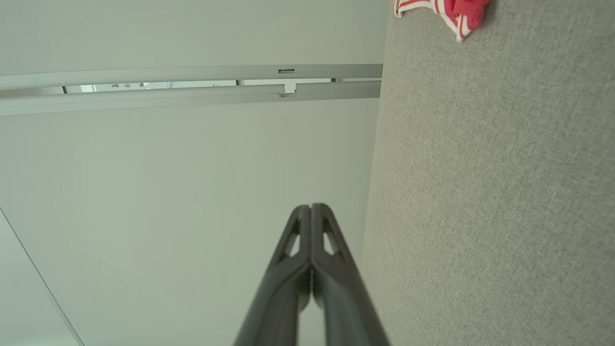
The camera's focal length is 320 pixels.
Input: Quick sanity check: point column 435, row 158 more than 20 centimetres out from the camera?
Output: yes
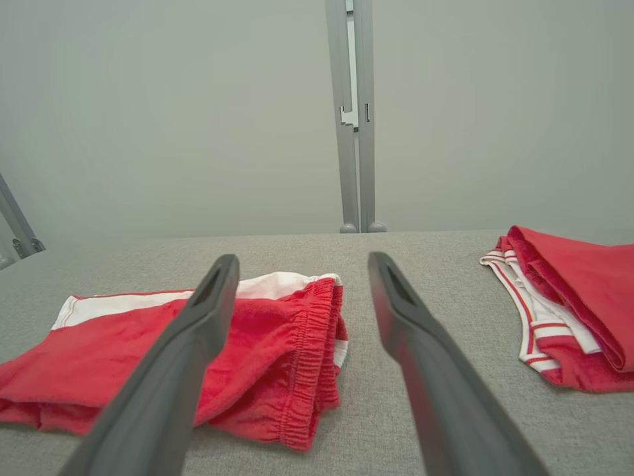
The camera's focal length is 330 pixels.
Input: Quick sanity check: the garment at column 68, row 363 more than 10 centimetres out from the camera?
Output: yes
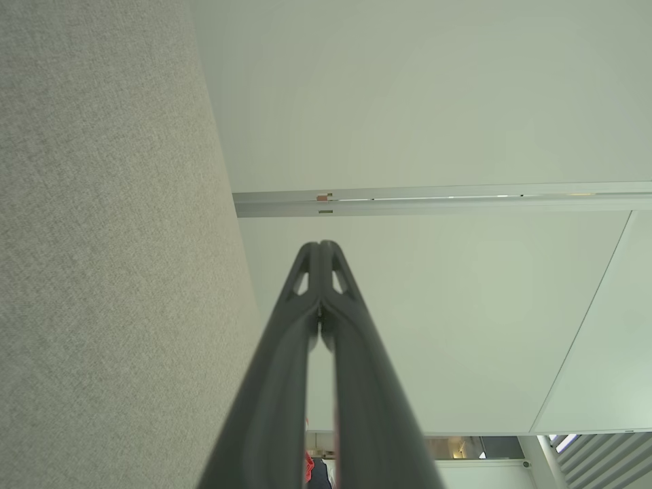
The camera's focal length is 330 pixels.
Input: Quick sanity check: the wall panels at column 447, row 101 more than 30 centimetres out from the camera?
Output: yes
